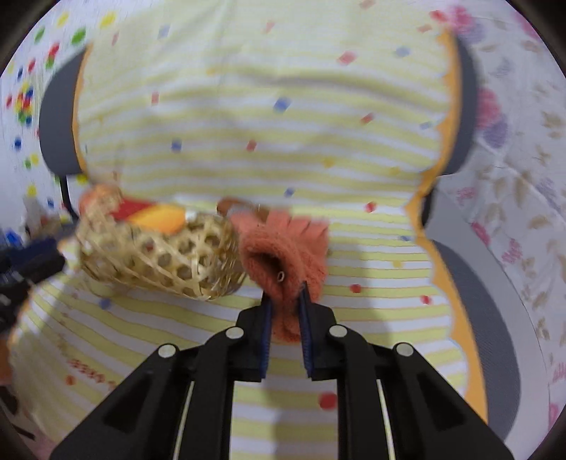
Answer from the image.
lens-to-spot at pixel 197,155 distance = 24.5 centimeters
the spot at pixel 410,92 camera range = 18.1 centimeters
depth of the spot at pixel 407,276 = 21.4 centimeters
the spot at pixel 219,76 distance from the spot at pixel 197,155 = 10.3 centimeters
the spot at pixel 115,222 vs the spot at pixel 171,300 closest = the spot at pixel 115,222
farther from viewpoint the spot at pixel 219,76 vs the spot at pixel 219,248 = the spot at pixel 219,76
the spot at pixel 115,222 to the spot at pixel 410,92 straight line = 32.7 centimeters
